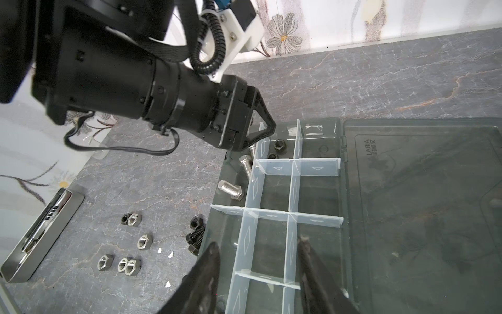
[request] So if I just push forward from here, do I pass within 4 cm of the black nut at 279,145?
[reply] no
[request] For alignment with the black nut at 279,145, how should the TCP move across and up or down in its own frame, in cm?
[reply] right: 4.7 cm and down: 5.5 cm
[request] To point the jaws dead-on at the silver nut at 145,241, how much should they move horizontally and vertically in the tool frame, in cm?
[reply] left: 22.3 cm and down: 22.1 cm
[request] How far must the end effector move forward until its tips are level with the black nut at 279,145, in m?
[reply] 0.252 m
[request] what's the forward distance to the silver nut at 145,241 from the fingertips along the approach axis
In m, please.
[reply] 0.180 m
